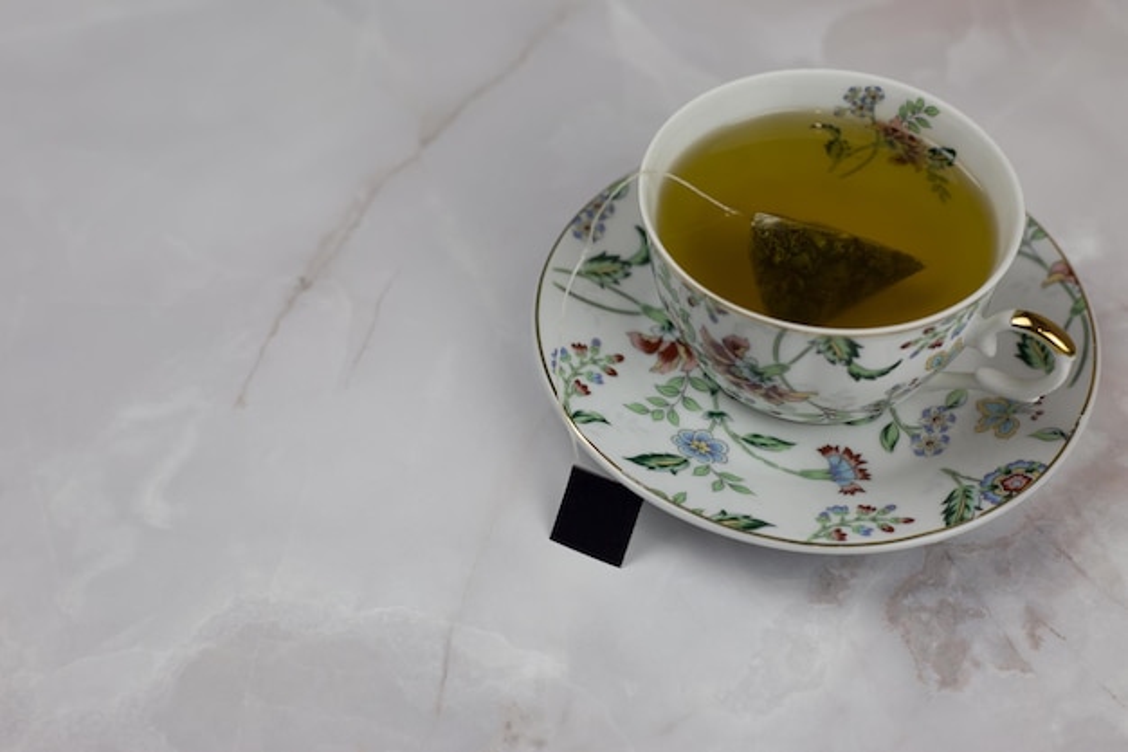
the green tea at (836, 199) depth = 512mm
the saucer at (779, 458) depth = 483mm
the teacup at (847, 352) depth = 456mm
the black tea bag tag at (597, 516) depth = 486mm
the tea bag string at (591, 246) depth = 526mm
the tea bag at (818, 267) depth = 484mm
